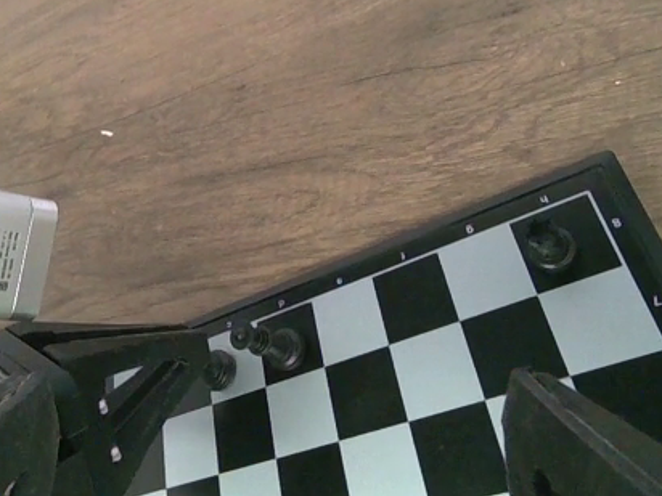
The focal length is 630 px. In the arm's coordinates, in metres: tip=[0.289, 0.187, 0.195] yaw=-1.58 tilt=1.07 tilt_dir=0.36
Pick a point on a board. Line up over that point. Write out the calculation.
Board: at (355, 461)
Spot straight below the gripper: (553, 491)
Gap right in the picture ≈ -0.070 m
Gap up in the picture ≈ 0.012 m
Picture right, in the arm's axes = (cos(yaw), sin(yaw)) = (cos(-1.58), sin(-1.58)) = (-0.009, -1.000)
Picture up, in the arm's axes = (-sin(yaw), cos(yaw)) = (1.000, -0.009)
Move = gap right · picture right + gap up · picture up = -0.070 · (-0.009, -1.000) + 0.012 · (1.000, -0.009) = (0.013, 0.070) m
New position = tip + move = (0.289, 0.187) + (0.013, 0.070) = (0.302, 0.257) m
Length of the move = √(0.013² + 0.070²) = 0.071 m
Lined up before moving (within 0.02 m)? 0.071 ≥ 0.02, so no
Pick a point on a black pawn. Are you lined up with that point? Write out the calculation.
Black pawn: at (280, 347)
Spot straight below the gripper: (553, 491)
Gap right in the picture ≈ -0.098 m
Gap up in the picture ≈ 0.059 m
Picture right, in the arm's axes = (cos(yaw), sin(yaw)) = (cos(-1.58), sin(-1.58)) = (-0.009, -1.000)
Picture up, in the arm's axes = (-sin(yaw), cos(yaw)) = (1.000, -0.009)
Move = gap right · picture right + gap up · picture up = -0.098 · (-0.009, -1.000) + 0.059 · (1.000, -0.009) = (0.060, 0.097) m
New position = tip + move = (0.289, 0.187) + (0.060, 0.097) = (0.349, 0.284) m
Length of the move = √(0.060² + 0.097²) = 0.114 m
Lined up (within 0.02 m)? 0.114 ≥ 0.02, so no
